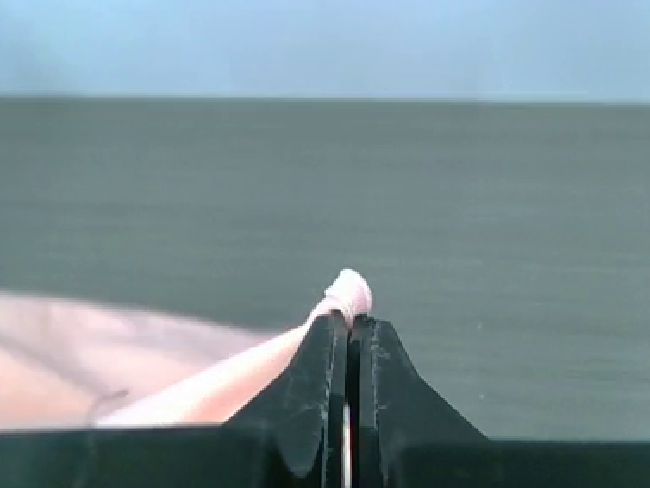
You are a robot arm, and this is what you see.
**Question:** Answer this for the image: the spot at (x=431, y=221) closer to the camera than the spot at (x=549, y=364)?
[A] Yes [B] No
**Answer:** B

**Question:** The spot at (x=643, y=249): more than 40 centimetres from the lens or not?
[A] Yes [B] No
**Answer:** A

**Question:** What is the depth value of the spot at (x=521, y=252)?
[A] 36.4 centimetres [B] 62.8 centimetres [C] 108.3 centimetres
**Answer:** B

